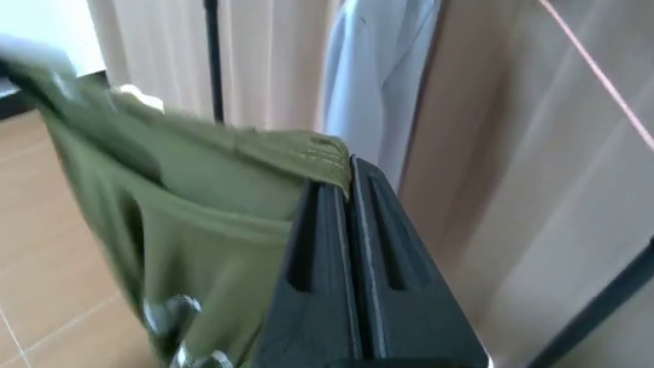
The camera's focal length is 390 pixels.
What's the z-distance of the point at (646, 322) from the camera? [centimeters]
About 69.2 cm from the camera.
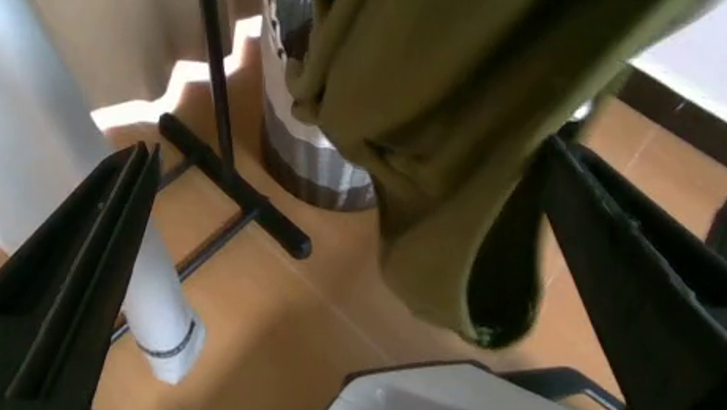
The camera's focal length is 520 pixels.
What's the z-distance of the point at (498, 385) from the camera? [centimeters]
About 63.4 cm from the camera.
